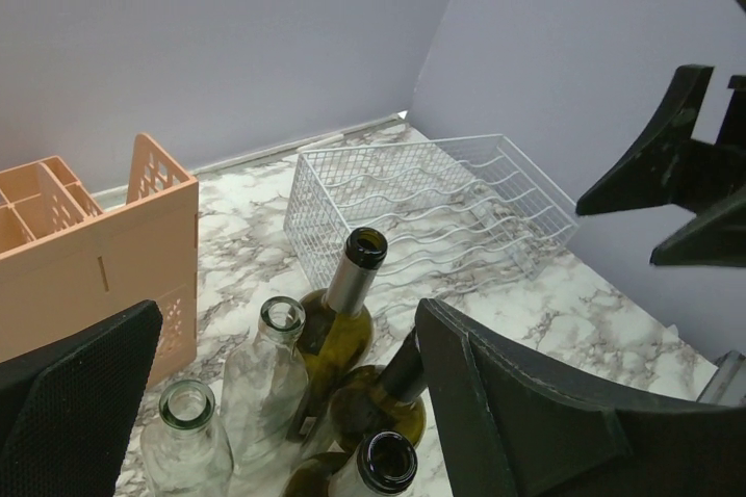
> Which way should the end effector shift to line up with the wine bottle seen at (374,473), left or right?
right
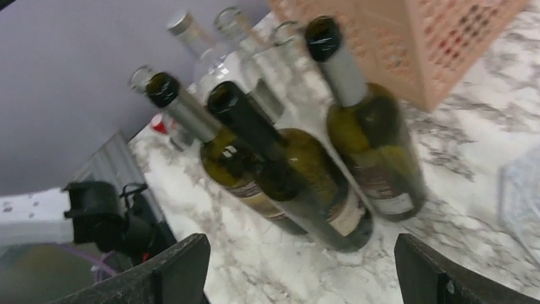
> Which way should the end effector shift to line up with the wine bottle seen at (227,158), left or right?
left
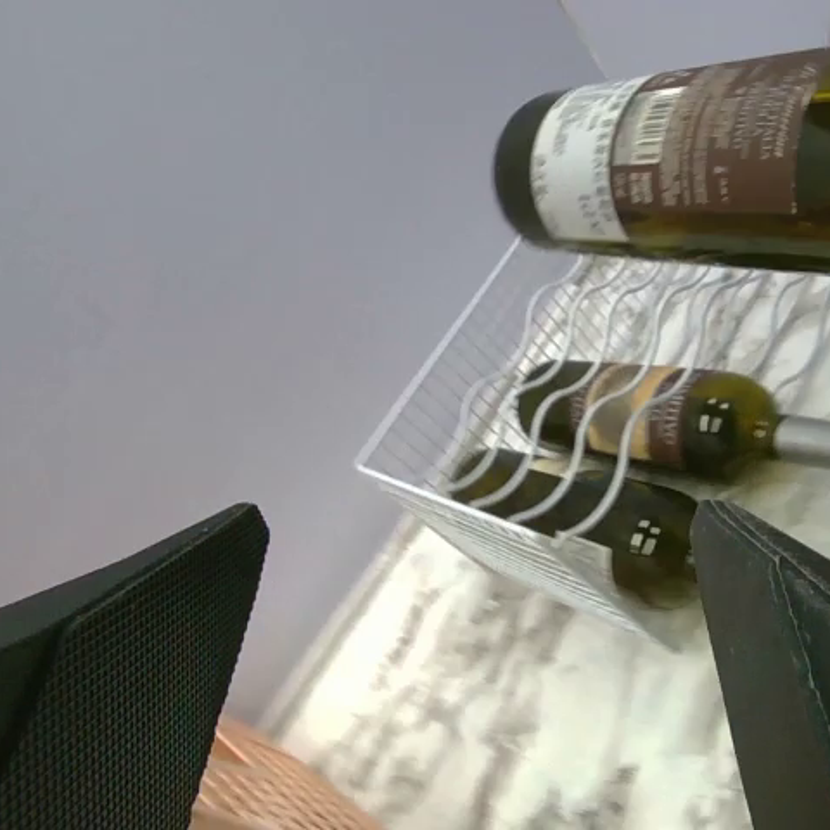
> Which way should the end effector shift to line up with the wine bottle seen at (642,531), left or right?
right
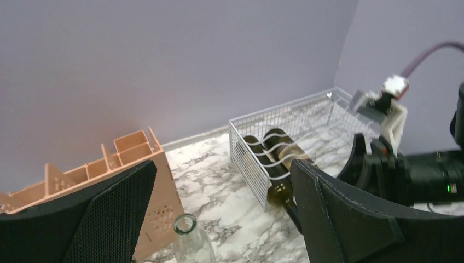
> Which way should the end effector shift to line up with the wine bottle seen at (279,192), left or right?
right
